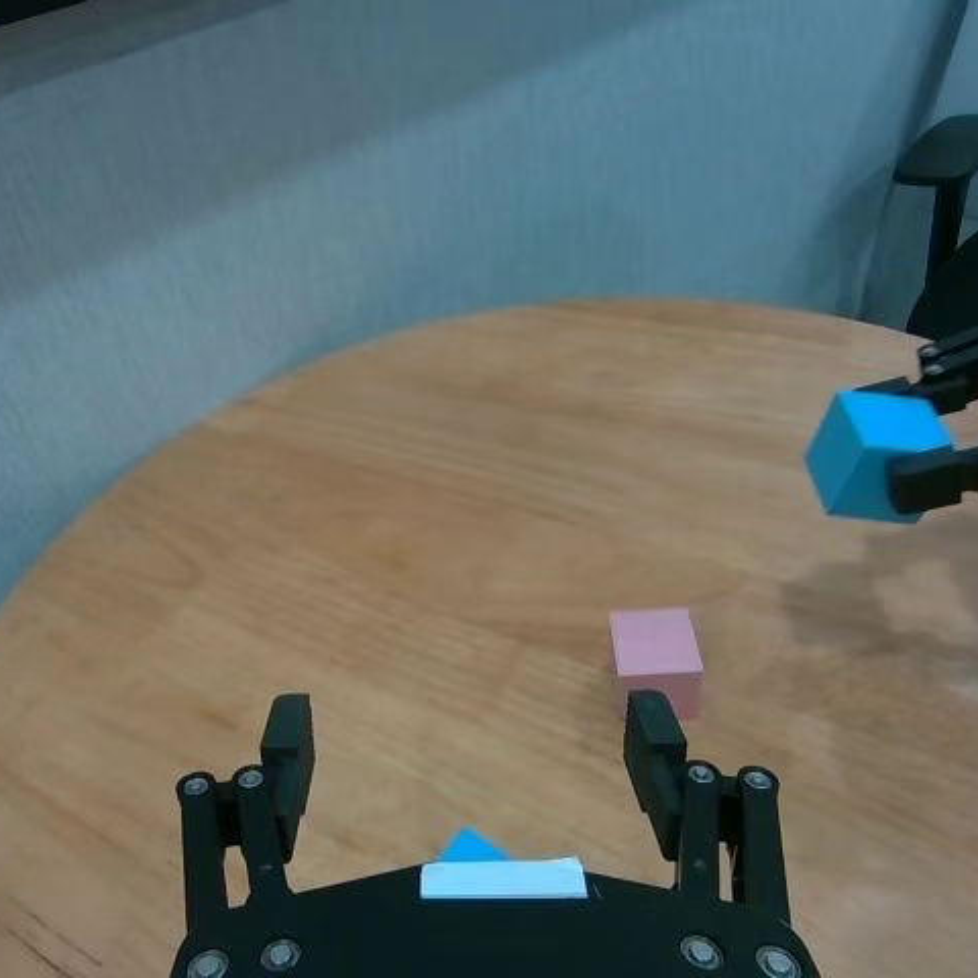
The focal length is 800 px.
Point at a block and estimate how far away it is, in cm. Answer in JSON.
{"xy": [868, 428], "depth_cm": 24.7}
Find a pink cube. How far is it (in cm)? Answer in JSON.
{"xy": [657, 650], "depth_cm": 29.5}
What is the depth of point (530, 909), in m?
0.102
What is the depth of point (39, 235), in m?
0.414
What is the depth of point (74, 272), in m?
0.433
